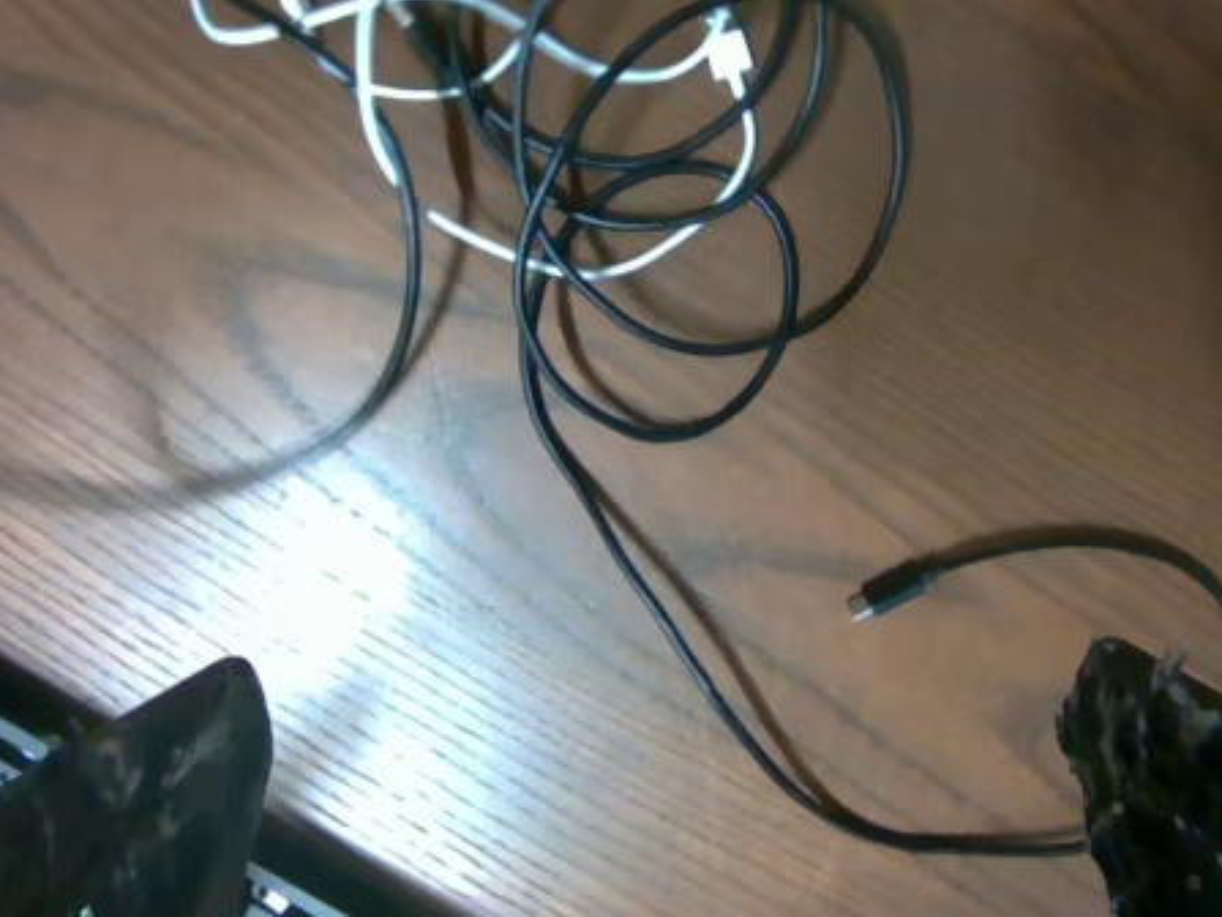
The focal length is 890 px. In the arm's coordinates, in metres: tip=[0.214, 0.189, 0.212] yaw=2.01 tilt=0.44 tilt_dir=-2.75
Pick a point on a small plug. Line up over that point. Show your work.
Small plug: at (868, 599)
Going straight down, the gripper lands at: (636, 526)
Offset right in the image ≈ 0.085 m
Offset up in the image ≈ -0.027 m
Image right, in the arm's axes = (cos(yaw), sin(yaw)) = (cos(2.01), sin(2.01)) = (-0.425, 0.905)
Image up, in the arm's axes = (-sin(yaw), cos(yaw)) = (-0.905, -0.425)
Move = offset right * image right + offset up * image up = 0.085 * (-0.425, 0.905) + (-0.027) * (-0.905, -0.425) = (-0.012, 0.088) m
New position = tip + move = (0.214, 0.189) + (-0.012, 0.088) = (0.202, 0.277) m
Length of the move = sqrt((-0.012)^2 + 0.088^2) = 0.089 m
Lined up before the move (within 0.02 m)? 0.089 >= 0.02, so no
